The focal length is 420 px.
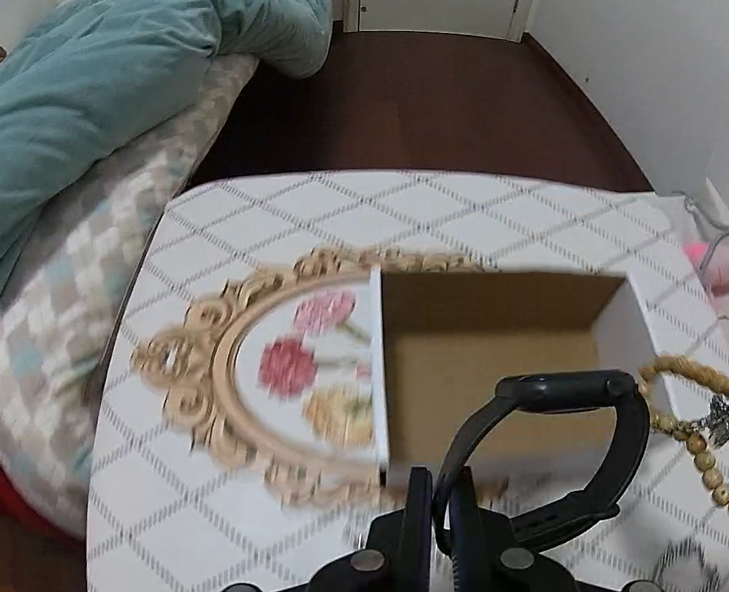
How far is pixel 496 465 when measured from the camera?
0.210 meters

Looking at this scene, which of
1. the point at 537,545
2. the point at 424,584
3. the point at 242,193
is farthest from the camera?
the point at 242,193

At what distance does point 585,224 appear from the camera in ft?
1.225

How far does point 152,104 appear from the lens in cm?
42.2

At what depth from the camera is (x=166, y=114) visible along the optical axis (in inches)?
18.68

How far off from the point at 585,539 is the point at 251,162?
4.007 ft

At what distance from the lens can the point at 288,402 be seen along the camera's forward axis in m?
0.274

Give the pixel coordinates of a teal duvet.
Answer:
(61, 101)

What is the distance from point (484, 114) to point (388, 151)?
43.4 cm

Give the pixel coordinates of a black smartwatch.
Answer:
(567,444)

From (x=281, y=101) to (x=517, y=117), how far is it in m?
0.847

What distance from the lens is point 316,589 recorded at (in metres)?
0.063

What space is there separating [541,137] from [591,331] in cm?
120.8

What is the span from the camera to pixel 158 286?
33.9 cm

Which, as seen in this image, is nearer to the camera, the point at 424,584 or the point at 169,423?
the point at 424,584

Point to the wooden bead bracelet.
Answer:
[692, 430]

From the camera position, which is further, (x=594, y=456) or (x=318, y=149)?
(x=318, y=149)

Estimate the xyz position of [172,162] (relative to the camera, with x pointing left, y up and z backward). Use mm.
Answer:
(241, 172, -459)

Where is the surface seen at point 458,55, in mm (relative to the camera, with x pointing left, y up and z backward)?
(-377, 1156, -1684)

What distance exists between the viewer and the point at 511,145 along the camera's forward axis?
122.2 centimetres
